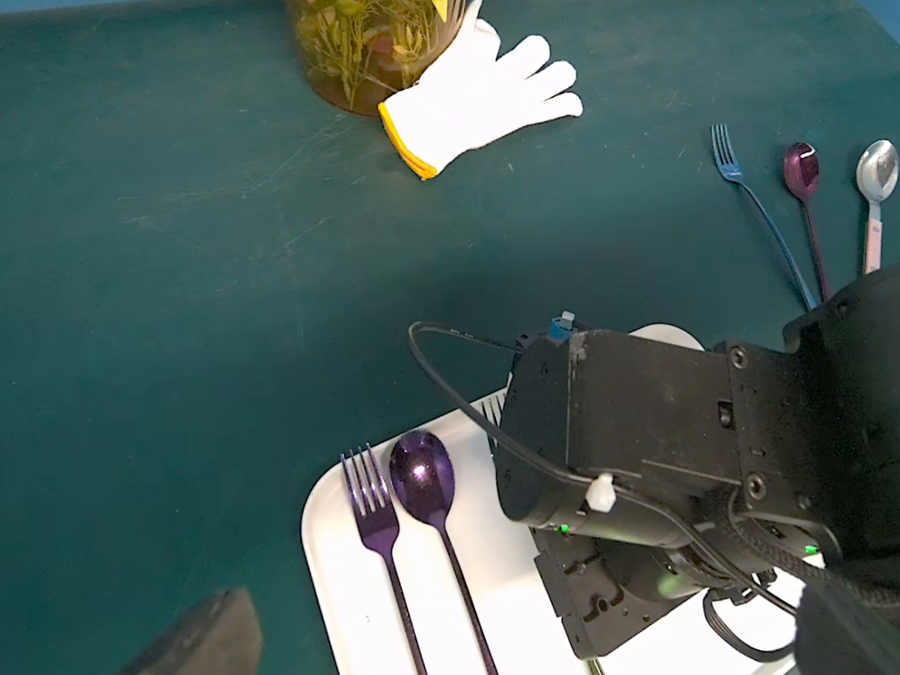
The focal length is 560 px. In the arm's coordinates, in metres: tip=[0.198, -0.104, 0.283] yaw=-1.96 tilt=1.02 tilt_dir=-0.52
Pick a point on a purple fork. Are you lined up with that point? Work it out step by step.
Purple fork: at (366, 483)
Spot straight below the gripper: (435, 620)
Gap right in the image ≈ -0.047 m
Gap up in the image ≈ 0.068 m
Image right, in the arm's axes = (cos(yaw), sin(yaw)) = (cos(-1.96), sin(-1.96)) = (-0.379, -0.925)
Image up, in the arm's axes = (-sin(yaw), cos(yaw)) = (0.925, -0.379)
Move = gap right × image right + gap up × image up = -0.047 × (-0.379, -0.925) + 0.068 × (0.925, -0.379) = (0.081, 0.018) m
Target = tip + move = (0.198, -0.104) + (0.081, 0.018) = (0.279, -0.086) m
Distance to move = √(0.081² + 0.018²) = 0.083 m
Lined up (within 0.02 m)? 0.083 ≥ 0.02, so no
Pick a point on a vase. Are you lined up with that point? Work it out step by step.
Vase: at (372, 33)
Spot straight below the gripper: (435, 620)
Gap right in the image ≈ -0.079 m
Gap up in the image ≈ 0.360 m
Image right, in the arm's axes = (cos(yaw), sin(yaw)) = (cos(-1.96), sin(-1.96)) = (-0.379, -0.925)
Image up, in the arm's axes = (-sin(yaw), cos(yaw)) = (0.925, -0.379)
Move = gap right × image right + gap up × image up = -0.079 × (-0.379, -0.925) + 0.360 × (0.925, -0.379) = (0.363, -0.063) m
Target = tip + move = (0.198, -0.104) + (0.363, -0.063) = (0.561, -0.167) m
Distance to move = √(0.363² + (-0.063)²) = 0.368 m
Lined up (within 0.02 m)? 0.368 ≥ 0.02, so no
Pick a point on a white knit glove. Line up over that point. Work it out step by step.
White knit glove: at (478, 93)
Spot straight below the gripper: (435, 620)
Gap right in the image ≈ 0.007 m
Gap up in the image ≈ 0.373 m
Image right, in the arm's axes = (cos(yaw), sin(yaw)) = (cos(-1.96), sin(-1.96)) = (-0.379, -0.925)
Image up, in the arm's axes = (-sin(yaw), cos(yaw)) = (0.925, -0.379)
Move = gap right × image right + gap up × image up = 0.007 × (-0.379, -0.925) + 0.373 × (0.925, -0.379) = (0.342, -0.148) m
Target = tip + move = (0.198, -0.104) + (0.342, -0.148) = (0.540, -0.252) m
Distance to move = √(0.342² + (-0.148)²) = 0.373 m
Lined up before moving (within 0.02 m)? 0.373 ≥ 0.02, so no
